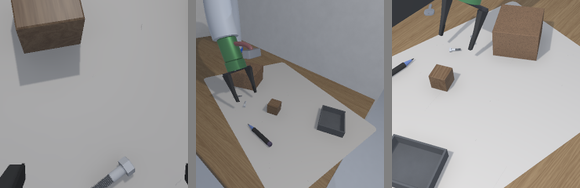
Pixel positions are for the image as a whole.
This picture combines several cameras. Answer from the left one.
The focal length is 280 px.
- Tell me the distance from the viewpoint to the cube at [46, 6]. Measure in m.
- Estimated at 0.15 meters.
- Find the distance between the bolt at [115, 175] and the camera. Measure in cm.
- That's 16 centimeters.
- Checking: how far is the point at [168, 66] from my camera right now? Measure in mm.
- 191 millimeters.
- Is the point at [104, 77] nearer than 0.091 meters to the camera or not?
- No.
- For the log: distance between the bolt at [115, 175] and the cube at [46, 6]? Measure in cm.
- Best guess: 10 centimeters.
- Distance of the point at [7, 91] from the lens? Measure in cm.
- Around 17 centimeters.
